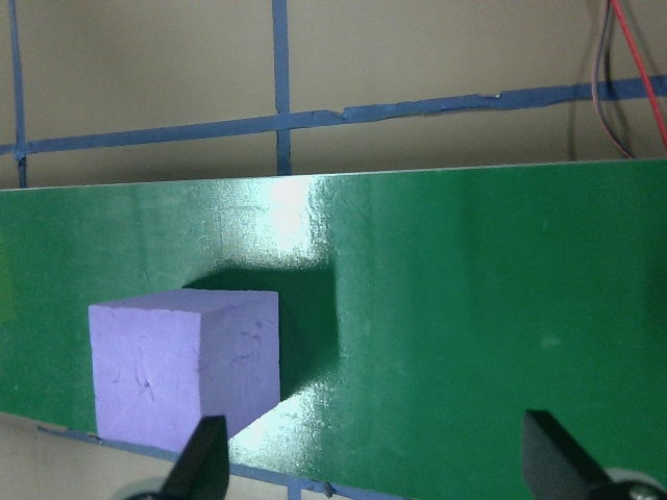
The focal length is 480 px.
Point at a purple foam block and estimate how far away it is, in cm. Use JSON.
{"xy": [181, 356], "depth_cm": 19.7}
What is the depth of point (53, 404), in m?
0.302
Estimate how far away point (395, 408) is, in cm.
22.0
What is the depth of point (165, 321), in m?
0.199
